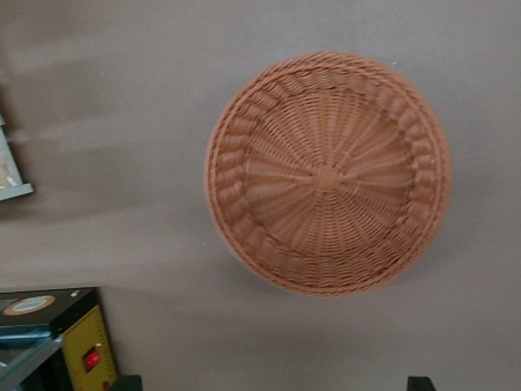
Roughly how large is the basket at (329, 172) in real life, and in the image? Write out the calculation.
Real size ~ 29.2 cm
Edge pixels: (242, 261), (414, 88)
Apparent size = sqrt((414 - 242)**2 + (261 - 88)**2) = 244 px
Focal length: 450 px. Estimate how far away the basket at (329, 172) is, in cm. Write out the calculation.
Depth = focal length * real size / apparent size = 450 * 29.2 / 244 = 53.9 cm
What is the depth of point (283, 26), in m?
0.542
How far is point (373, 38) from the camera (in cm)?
54.0
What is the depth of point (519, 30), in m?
0.528
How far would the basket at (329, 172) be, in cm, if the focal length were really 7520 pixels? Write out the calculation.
Depth = focal length * real size / apparent size = 7520 * 29.2 / 244 = 899.9 cm
